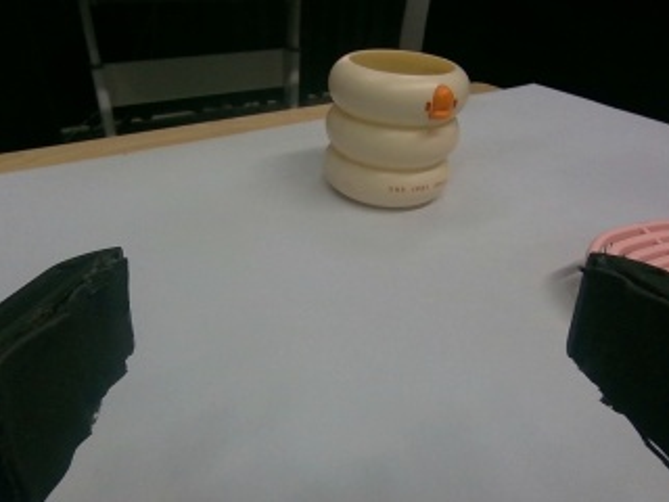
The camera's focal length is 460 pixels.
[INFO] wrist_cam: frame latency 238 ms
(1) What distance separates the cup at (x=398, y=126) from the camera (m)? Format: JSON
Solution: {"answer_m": 0.315}
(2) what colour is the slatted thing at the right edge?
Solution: The slatted thing is pink.
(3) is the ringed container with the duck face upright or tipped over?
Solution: It's standing upright.
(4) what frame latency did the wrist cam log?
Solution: The wrist cam logged a frame latency of 238 ms.
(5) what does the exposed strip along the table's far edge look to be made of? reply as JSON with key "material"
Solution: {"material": "wood"}
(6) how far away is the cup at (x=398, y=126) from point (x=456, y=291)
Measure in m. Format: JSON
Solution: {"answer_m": 0.120}
